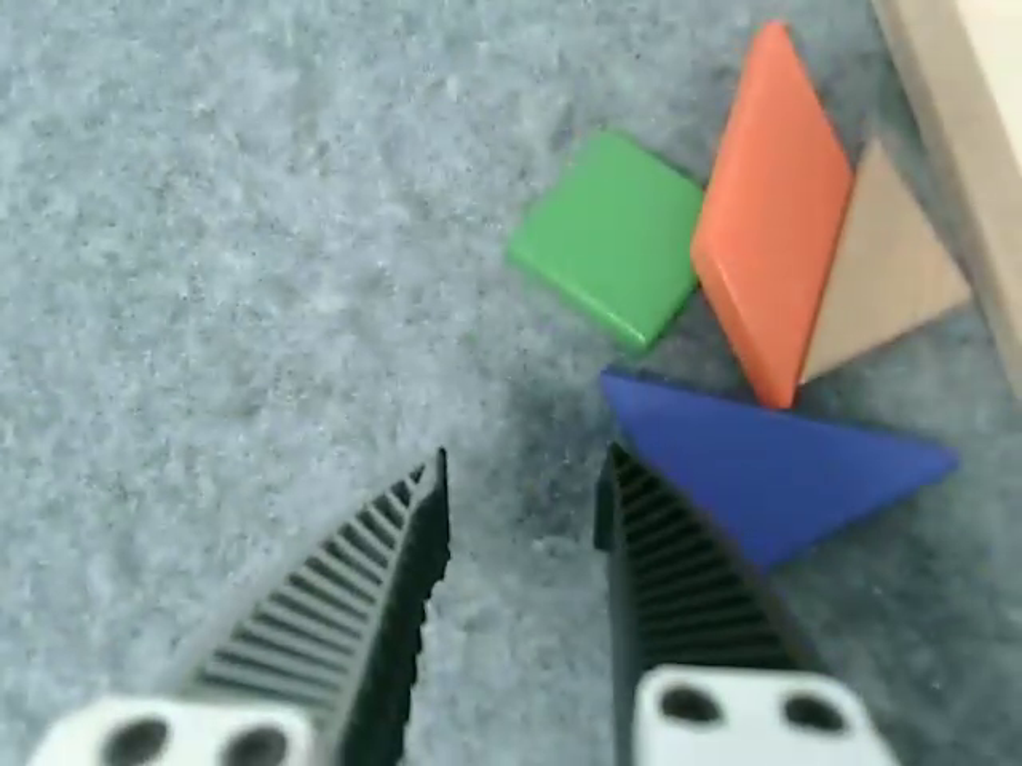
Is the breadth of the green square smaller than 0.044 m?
Yes.
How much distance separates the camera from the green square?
0.132 m.
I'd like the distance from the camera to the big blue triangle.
0.122 m.
